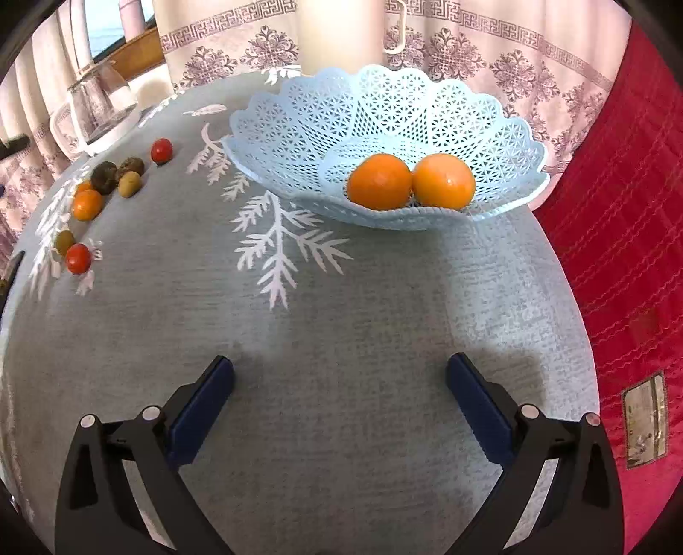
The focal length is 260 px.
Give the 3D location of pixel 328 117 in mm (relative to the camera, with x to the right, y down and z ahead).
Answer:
(-10, -149, 206)

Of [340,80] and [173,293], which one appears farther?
[340,80]

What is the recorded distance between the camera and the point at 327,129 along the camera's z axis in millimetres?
206

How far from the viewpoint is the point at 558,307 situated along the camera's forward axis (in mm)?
112

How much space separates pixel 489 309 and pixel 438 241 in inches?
1.96

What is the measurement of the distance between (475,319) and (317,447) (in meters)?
0.092

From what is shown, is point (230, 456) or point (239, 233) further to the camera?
point (239, 233)

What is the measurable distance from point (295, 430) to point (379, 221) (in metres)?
0.092

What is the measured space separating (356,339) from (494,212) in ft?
0.266

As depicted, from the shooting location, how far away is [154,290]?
0.136 m

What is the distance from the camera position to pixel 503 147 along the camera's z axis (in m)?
0.153

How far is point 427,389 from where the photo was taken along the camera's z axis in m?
0.100

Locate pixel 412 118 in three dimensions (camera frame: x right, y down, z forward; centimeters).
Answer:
(6.9, -15.4, 20.6)

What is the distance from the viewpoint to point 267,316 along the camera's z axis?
4.91 inches

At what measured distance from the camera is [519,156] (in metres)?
0.137

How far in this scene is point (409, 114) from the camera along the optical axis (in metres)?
0.206

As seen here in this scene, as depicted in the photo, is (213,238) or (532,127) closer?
(213,238)

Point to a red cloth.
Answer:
(618, 255)

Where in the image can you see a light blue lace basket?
(298, 127)
